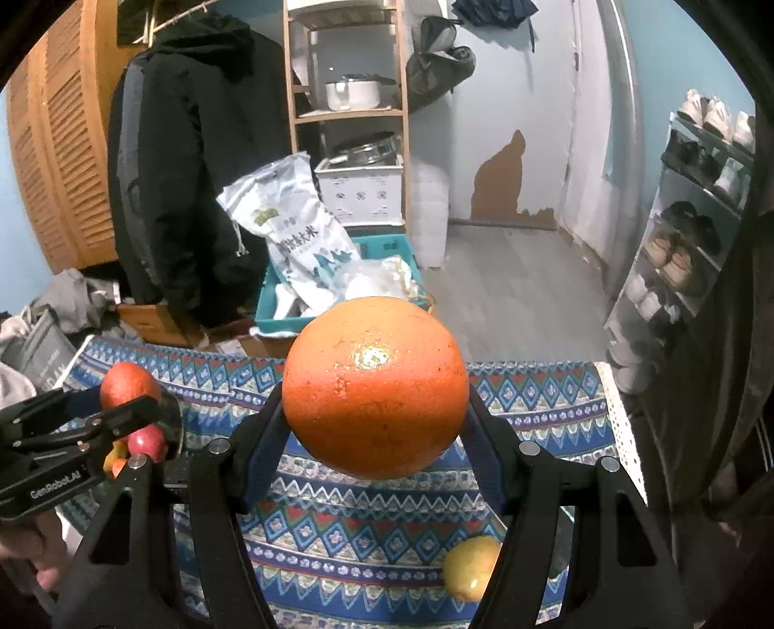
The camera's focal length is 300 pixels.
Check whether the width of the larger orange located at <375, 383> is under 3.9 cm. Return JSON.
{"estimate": false}
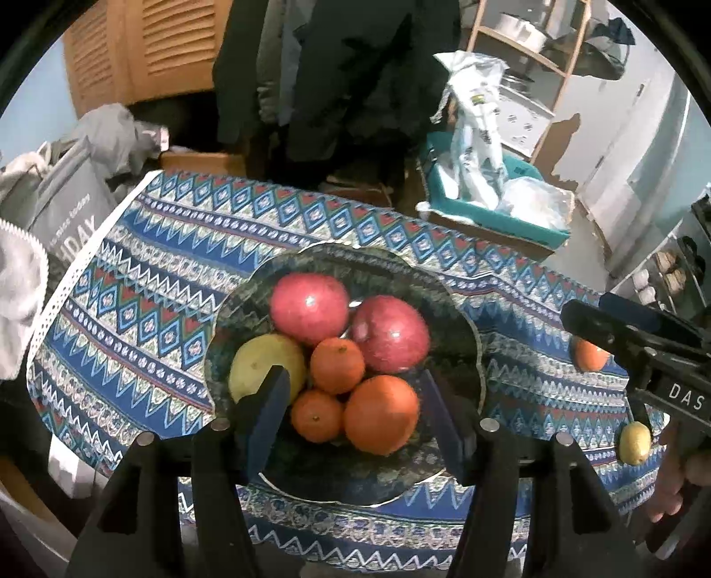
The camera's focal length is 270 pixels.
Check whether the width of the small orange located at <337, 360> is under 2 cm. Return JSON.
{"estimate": false}
